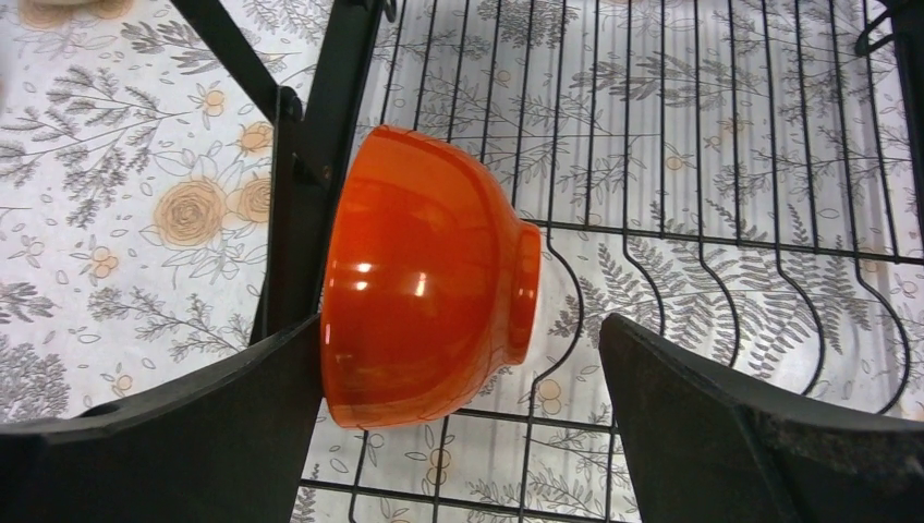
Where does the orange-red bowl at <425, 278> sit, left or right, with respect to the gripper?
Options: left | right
left
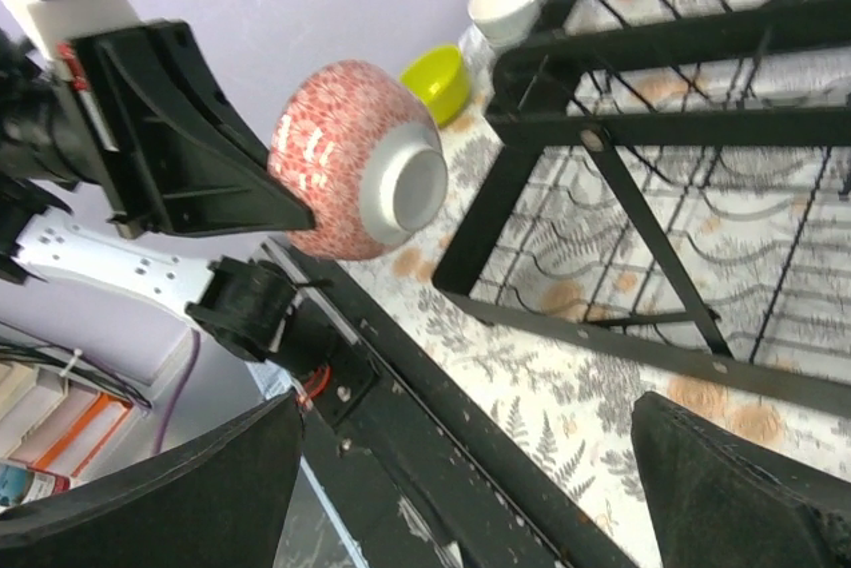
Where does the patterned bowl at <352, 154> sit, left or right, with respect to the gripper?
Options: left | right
left
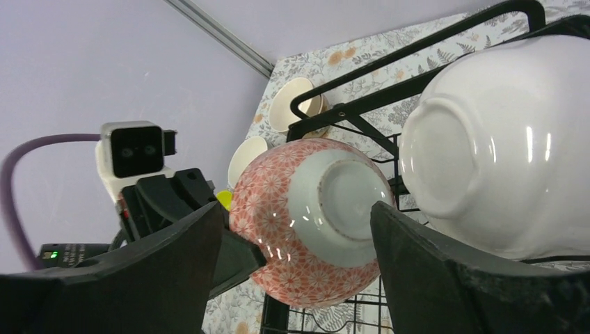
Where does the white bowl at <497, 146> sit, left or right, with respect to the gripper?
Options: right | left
right
